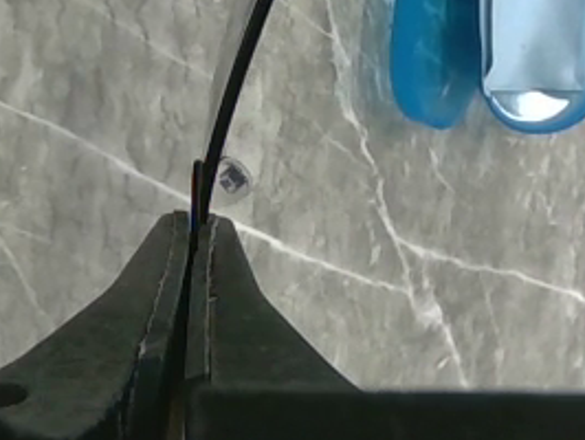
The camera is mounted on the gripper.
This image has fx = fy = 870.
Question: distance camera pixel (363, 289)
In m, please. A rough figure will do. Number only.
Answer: 0.38

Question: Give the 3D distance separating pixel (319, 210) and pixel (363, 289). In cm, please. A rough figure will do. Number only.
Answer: 5

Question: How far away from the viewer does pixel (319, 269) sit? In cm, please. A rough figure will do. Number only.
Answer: 36

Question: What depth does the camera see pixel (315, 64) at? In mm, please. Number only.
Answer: 328

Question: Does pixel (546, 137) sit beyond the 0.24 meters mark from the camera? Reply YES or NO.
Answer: YES

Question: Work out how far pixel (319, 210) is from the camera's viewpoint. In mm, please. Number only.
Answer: 352

